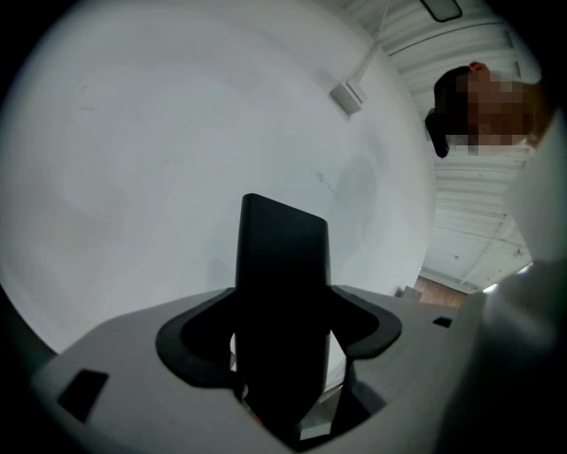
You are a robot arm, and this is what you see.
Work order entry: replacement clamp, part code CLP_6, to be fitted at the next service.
From the viewpoint of this shot, is the point @ (283, 275) under 0.047 meters away? -> nope
does pixel (268, 114) exceed 0.09 meters in distance from the camera -> yep
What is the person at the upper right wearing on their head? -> It is a dark cap.
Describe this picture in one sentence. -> A fisheye view past a black and grey gripper shows a plain white wall, with a person in a dark cap at the right whose face is blurred out.
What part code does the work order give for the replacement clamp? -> CLP_6
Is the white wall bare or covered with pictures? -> Bare of pictures
